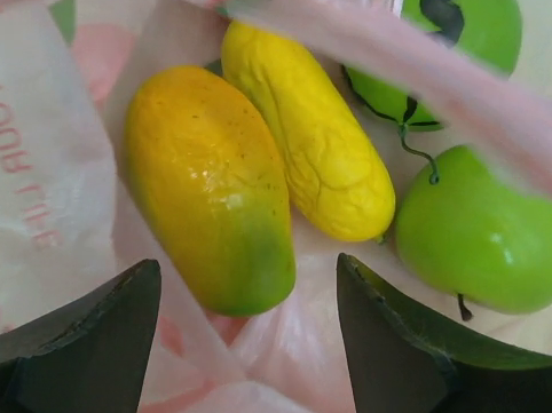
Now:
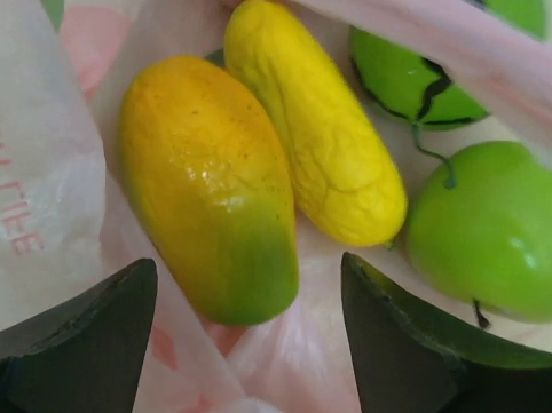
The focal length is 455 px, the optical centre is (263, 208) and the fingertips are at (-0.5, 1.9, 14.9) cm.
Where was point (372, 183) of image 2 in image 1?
[362, 181]
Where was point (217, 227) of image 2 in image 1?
[217, 223]
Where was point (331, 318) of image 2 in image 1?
[328, 311]
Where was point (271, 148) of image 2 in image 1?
[267, 148]
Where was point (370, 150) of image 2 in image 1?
[359, 149]
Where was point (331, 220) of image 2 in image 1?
[323, 215]
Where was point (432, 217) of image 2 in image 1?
[418, 215]
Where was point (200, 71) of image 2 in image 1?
[200, 79]
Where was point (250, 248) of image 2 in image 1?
[248, 243]
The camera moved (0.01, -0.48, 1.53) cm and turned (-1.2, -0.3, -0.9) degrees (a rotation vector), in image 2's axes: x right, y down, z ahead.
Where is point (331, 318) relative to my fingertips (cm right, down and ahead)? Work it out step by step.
Match in image 1: (328, 311)
Lens distortion: small
Corrected for the turn = (328, 311) rotated by (1.2, 0.3, 0.9) degrees = (329, 302)
Disparity in y = 302 - 318 = -16 px
Pixels from centre = 302 - 208 = 94 px
Depth = (focal length * move down - pixels from centre * move ahead) / disparity = (455 * (-0.48) - 94 * 1.53) / (-16) = (-218.4 - 143.82) / (-16) = -362.22 / (-16) = 22.6 cm
Right of the camera = (x - centre x) * depth / focal length = (331 - 263) * 22.6 / 455 = 3.4 cm
Down from the camera = (y - centre y) * depth / focal length = (318 - 208) * 22.6 / 455 = 5.5 cm
Offset = (right, down, depth) - fingertips = (3.4, 5.5, 22.6) - (-0.5, 1.9, 14.9) = (3.9, 3.6, 7.7) cm
Is that point where the fingertips would close? no
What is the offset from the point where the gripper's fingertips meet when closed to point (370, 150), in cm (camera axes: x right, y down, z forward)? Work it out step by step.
Match in image 1: (359, 149)
Lens distortion: small
Corrected for the turn = (359, 149) rotated by (1.2, 0.3, 0.9) degrees = (363, 141)
Disparity in y = 141 - 150 = -9 px, too small to triangulate
Estimated depth ~ 19.1 cm
Right of the camera = (x - centre x) * depth / focal length = (370 - 263) * 19.1 / 455 = 4.5 cm
Down from the camera = (y - centre y) * depth / focal length = (150 - 208) * 19.1 / 455 = -2.4 cm
Offset = (right, down, depth) - fingertips = (4.5, -2.4, 19.1) - (-0.5, 1.9, 14.9) = (5.0, -4.3, 4.2) cm
Is that point where the fingertips would close? no
